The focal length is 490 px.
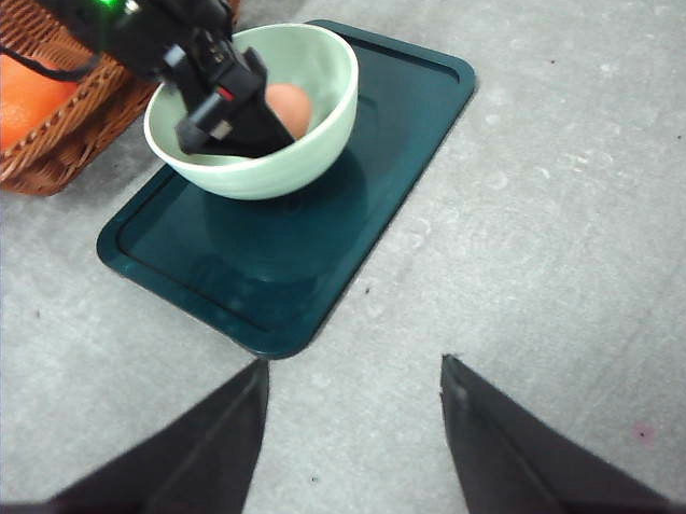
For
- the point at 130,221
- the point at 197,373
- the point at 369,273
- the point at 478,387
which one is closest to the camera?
the point at 478,387

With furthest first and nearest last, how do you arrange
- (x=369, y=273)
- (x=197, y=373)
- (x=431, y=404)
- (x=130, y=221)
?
(x=130, y=221) > (x=369, y=273) > (x=197, y=373) > (x=431, y=404)

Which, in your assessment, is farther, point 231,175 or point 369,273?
point 369,273

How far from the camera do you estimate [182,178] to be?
347 mm

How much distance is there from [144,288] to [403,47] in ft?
0.875

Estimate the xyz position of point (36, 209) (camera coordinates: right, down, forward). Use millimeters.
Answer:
(-217, -34, 351)

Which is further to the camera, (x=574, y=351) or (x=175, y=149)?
(x=175, y=149)

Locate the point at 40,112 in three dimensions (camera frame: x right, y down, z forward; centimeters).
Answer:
(-19.6, -9.4, 32.1)

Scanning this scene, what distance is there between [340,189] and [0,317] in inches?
9.00

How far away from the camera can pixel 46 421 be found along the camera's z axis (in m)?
0.272

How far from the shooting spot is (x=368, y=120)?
359 mm

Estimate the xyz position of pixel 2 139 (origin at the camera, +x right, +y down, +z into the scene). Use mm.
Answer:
(-216, -75, 313)

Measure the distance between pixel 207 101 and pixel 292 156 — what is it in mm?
49

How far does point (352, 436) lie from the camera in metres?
0.253

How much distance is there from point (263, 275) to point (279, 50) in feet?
0.502

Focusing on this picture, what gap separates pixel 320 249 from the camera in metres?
0.306

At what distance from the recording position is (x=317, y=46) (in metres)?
0.319

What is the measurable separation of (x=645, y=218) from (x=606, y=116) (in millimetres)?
87

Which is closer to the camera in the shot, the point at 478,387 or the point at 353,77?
the point at 478,387

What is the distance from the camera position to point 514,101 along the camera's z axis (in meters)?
0.359

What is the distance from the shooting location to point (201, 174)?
0.262 m

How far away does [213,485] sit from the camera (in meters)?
0.087

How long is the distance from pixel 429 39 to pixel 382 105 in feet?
0.286
